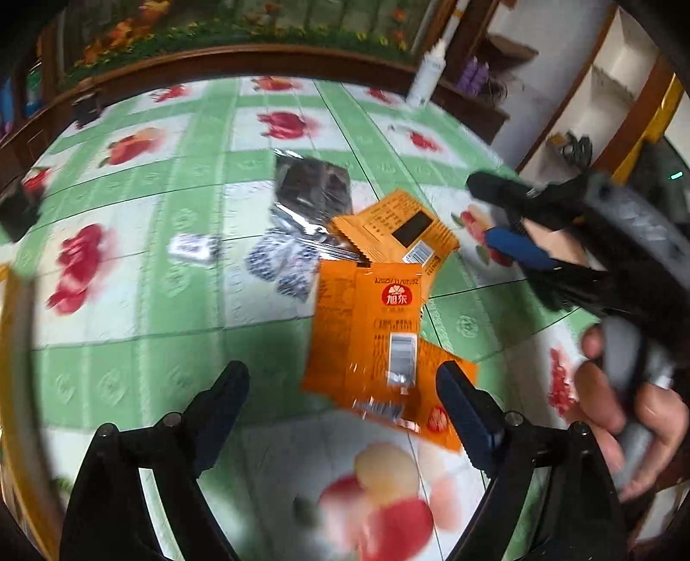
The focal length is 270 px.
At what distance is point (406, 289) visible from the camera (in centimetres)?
16.2

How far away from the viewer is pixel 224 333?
14.7 cm

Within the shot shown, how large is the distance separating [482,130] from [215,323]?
167.2 cm

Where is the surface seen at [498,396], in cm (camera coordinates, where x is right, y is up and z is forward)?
(12.0, -8.2, 16.8)

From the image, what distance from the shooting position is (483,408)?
0.077 m

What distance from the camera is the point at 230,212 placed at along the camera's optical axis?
194mm

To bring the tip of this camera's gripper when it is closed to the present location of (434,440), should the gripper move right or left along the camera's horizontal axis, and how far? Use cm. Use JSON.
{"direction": "right", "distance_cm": 5.7}

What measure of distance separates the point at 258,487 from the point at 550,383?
0.842 feet

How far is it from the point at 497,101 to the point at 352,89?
132.1cm

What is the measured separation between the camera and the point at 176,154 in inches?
8.60

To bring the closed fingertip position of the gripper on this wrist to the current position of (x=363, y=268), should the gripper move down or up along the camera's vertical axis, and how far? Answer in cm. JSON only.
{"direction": "up", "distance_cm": 4.9}

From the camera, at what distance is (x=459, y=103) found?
1.010 metres

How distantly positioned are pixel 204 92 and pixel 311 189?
362 millimetres

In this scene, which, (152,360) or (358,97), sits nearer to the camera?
(152,360)

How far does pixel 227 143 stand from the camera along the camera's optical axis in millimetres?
243

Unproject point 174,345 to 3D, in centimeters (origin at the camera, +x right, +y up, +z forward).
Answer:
(-10.2, -3.3, 13.4)

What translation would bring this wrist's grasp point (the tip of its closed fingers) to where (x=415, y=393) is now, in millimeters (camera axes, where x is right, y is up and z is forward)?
(42, -25, 11)

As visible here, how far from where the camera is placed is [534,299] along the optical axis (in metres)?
0.234

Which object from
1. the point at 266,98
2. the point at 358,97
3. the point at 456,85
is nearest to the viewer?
the point at 266,98

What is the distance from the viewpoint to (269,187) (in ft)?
0.713

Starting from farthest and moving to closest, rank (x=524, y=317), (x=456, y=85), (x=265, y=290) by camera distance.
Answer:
(x=456, y=85), (x=524, y=317), (x=265, y=290)

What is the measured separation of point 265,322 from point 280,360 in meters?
0.026

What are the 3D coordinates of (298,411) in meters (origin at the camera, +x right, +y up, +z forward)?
(-0.025, -0.067, 0.135)

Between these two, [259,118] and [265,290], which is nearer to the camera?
[265,290]

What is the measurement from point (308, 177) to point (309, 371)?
0.470 ft

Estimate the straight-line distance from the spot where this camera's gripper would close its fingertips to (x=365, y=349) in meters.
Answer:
0.022

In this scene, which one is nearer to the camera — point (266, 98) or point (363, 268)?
point (363, 268)
